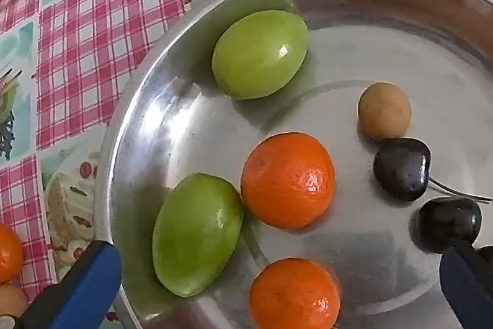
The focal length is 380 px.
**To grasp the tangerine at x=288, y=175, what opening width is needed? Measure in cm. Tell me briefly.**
About 3.9 centimetres, judging by the image.

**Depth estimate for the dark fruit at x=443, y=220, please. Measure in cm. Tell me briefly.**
It's roughly 14.4 centimetres from the lens.

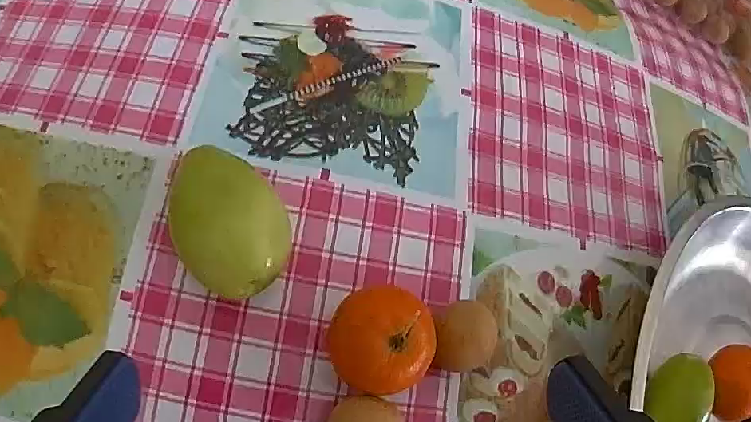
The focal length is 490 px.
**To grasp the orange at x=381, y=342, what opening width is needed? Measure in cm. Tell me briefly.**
About 3.6 centimetres, judging by the image.

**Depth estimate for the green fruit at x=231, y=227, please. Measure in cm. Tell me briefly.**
It's roughly 15.0 centimetres from the lens.

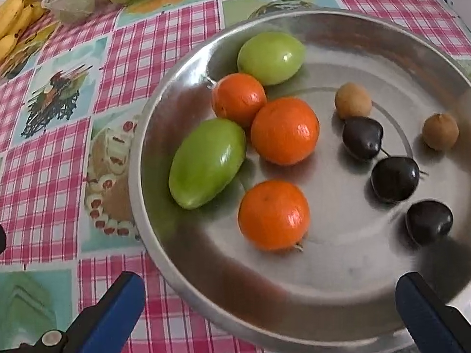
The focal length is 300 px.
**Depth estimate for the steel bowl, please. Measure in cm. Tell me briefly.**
It's roughly 15.4 centimetres from the lens.

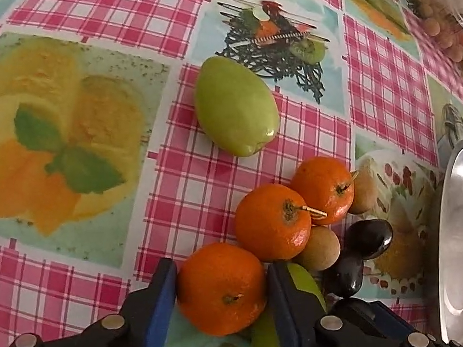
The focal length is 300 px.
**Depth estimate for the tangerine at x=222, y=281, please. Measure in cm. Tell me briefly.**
It's roughly 11.1 centimetres from the lens.

